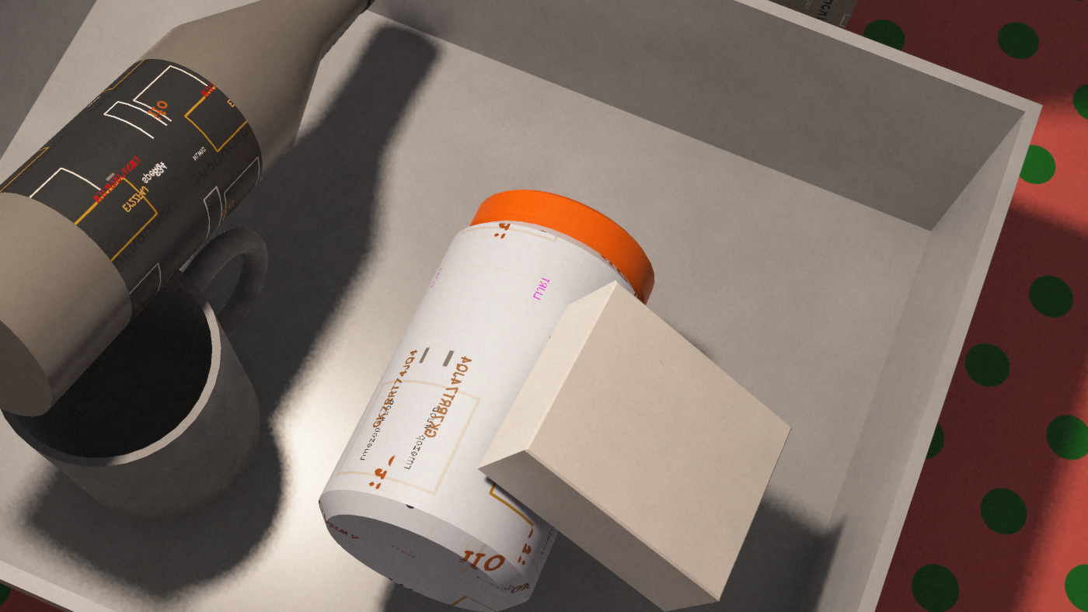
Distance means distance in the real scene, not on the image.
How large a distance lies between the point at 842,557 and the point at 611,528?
12.0cm

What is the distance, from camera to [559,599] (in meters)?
0.582

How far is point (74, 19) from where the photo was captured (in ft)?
2.126

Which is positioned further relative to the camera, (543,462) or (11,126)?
(11,126)

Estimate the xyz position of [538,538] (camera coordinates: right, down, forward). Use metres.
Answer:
(-0.002, 0.079, 0.488)

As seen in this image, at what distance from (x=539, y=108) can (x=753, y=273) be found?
4.81 inches

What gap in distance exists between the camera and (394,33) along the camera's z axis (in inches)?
26.10

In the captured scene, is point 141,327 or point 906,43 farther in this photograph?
point 906,43

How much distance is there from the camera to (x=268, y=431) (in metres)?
0.599

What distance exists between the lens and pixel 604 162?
0.646 m

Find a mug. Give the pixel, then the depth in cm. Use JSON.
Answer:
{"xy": [161, 396], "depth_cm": 59.8}

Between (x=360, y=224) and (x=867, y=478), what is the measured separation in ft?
0.793

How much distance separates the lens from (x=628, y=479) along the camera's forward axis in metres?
0.460

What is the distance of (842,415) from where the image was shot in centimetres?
61.3

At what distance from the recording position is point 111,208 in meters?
0.457

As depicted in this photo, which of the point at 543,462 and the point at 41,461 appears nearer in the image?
the point at 543,462

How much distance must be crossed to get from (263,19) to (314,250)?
130 millimetres

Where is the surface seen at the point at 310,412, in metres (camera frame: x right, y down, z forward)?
(-0.097, 0.045, 0.603)
